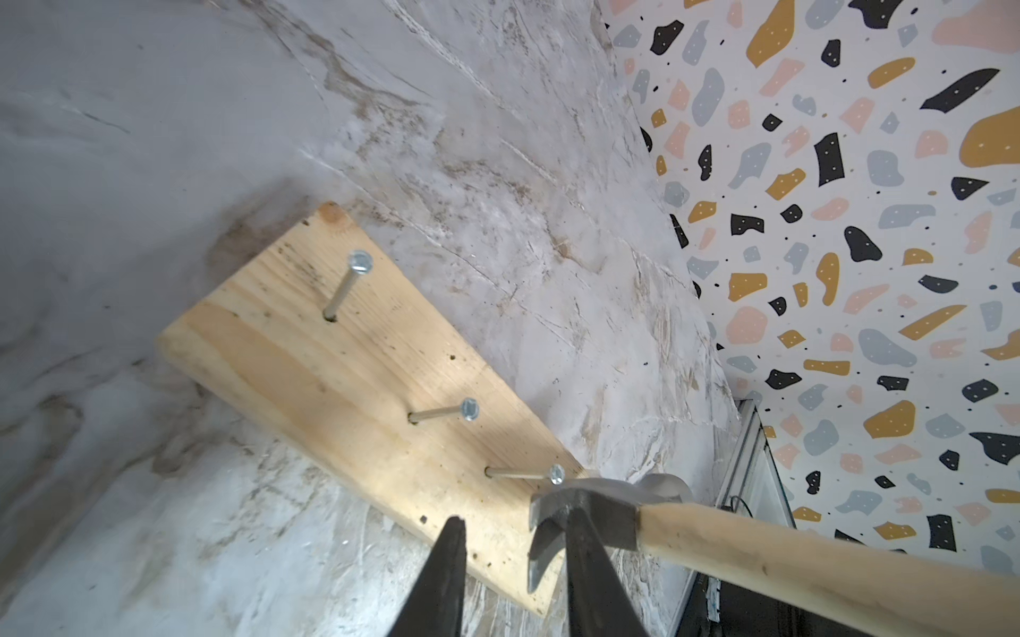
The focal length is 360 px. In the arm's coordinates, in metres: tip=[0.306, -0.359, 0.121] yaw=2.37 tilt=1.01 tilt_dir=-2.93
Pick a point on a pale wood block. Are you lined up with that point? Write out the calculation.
Pale wood block: at (308, 353)
Going straight down, the gripper lands at: (394, 508)
Offset right in the picture ≈ -0.039 m
Offset up in the picture ≈ 0.053 m
Picture right, in the arm's axes = (cos(yaw), sin(yaw)) = (cos(2.37), sin(2.37)) = (-0.717, 0.697)
Picture up, in the arm's axes = (-sin(yaw), cos(yaw)) = (-0.697, -0.717)
Move = offset right * picture right + offset up * picture up = -0.039 * (-0.717, 0.697) + 0.053 * (-0.697, -0.717) = (-0.009, -0.065) m
Goal = tip + move = (0.306, -0.359) + (-0.009, -0.065) = (0.297, -0.424) m
Distance to move = sqrt((-0.009)^2 + (-0.065)^2) = 0.066 m
Lined up (within 0.02 m)? 0.066 >= 0.02, so no
